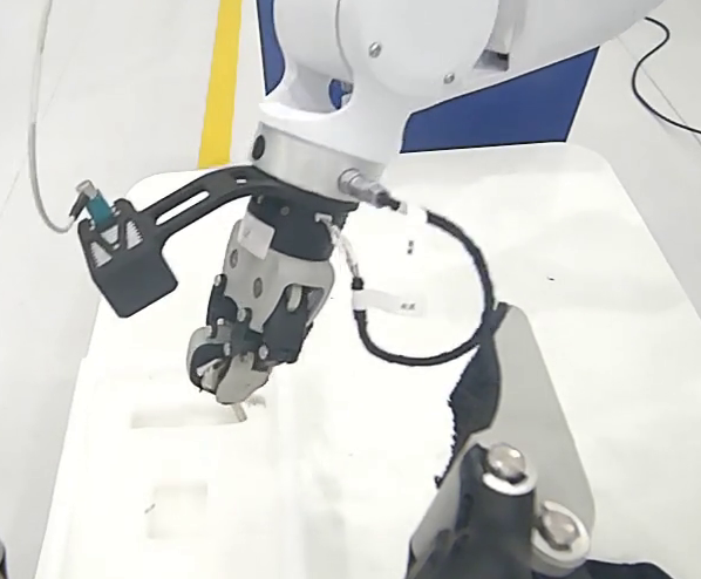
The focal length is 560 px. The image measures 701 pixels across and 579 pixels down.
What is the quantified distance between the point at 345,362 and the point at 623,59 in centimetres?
190.4

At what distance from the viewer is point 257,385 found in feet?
1.168

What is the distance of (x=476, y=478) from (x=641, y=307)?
0.579m

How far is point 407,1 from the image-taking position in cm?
25.1

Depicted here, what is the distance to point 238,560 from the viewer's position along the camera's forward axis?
40.6 centimetres

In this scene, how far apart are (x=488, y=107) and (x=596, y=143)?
111.7 centimetres

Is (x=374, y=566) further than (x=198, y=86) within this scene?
No

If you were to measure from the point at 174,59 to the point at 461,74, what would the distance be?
208.4 centimetres

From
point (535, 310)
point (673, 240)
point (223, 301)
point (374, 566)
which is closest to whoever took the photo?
point (223, 301)

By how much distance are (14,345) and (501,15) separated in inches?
52.20

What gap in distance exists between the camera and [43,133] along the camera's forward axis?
178.5 centimetres

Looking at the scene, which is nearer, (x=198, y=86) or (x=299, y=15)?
(x=299, y=15)

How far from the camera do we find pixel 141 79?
199.2cm

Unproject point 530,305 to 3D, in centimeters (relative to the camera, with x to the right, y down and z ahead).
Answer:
(17.3, 1.5, 61.1)

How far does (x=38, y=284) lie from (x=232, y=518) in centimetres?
120.0

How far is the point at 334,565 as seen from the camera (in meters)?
0.442

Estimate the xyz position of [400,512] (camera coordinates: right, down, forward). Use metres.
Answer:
(0.039, 0.179, 0.472)

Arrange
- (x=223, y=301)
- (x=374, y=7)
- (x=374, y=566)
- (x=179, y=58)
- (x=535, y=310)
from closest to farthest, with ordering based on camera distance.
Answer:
1. (x=374, y=7)
2. (x=223, y=301)
3. (x=374, y=566)
4. (x=535, y=310)
5. (x=179, y=58)

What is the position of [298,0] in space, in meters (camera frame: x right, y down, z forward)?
(-0.024, -0.144, 0.278)

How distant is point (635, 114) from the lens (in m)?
1.847

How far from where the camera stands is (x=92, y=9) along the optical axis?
7.775 feet

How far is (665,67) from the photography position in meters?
2.008

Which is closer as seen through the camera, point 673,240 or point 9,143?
point 673,240
